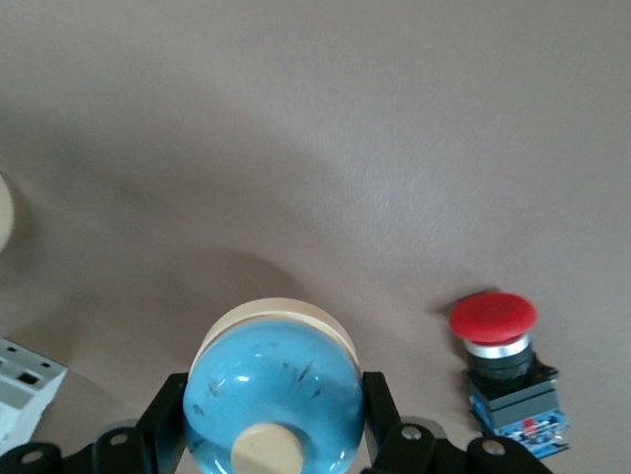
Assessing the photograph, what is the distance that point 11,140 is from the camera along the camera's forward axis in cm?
19.1

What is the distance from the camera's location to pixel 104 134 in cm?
19.4

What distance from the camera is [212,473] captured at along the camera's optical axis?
12.4cm

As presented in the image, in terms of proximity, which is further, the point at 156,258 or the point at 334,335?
the point at 156,258

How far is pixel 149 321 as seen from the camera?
0.210 metres

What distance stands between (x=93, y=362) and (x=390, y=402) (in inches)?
6.15

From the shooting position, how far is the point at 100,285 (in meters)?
0.205

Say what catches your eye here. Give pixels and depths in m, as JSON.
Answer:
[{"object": "bell", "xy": [275, 395], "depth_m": 0.120}]

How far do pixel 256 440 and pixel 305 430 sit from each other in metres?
0.014

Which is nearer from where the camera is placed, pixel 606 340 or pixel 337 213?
pixel 337 213

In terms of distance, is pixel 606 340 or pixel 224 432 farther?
pixel 606 340

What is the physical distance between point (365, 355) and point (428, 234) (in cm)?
7.0

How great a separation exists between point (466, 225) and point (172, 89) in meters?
0.155

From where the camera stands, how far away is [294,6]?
192 mm

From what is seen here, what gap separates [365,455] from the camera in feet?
0.757

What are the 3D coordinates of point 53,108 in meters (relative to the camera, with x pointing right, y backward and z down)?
(-0.119, -0.191, -0.059)

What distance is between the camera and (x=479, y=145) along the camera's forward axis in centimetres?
20.9

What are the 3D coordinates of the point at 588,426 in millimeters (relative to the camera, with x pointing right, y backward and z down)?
(150, -238, 104)
